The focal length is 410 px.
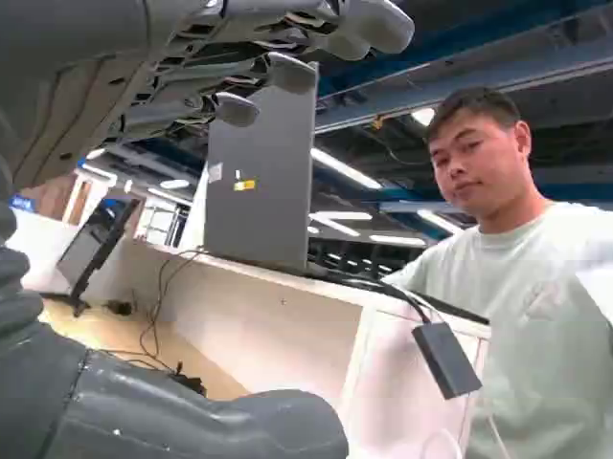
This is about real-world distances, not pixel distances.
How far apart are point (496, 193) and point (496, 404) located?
321mm

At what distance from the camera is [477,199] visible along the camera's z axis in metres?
0.661

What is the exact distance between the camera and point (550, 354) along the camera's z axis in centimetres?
56.2

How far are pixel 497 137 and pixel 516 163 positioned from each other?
0.055 metres

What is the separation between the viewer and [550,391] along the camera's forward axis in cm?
55.7

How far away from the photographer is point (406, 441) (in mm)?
434

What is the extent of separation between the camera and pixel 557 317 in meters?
0.562

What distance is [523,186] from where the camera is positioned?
0.654 m

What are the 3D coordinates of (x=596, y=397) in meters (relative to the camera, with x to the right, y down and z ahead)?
(0.394, 0.229, 0.540)

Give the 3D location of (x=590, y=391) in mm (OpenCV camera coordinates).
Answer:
(386, 221, 542)

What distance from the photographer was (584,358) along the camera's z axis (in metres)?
0.544

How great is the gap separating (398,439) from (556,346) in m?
0.289

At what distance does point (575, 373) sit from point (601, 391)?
4.1 centimetres

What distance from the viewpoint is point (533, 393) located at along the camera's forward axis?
22.28 inches

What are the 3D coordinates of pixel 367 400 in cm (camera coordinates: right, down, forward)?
(6.2, 17.4, 41.3)

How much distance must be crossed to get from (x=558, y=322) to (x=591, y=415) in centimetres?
12.9

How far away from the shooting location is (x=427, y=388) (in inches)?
17.55
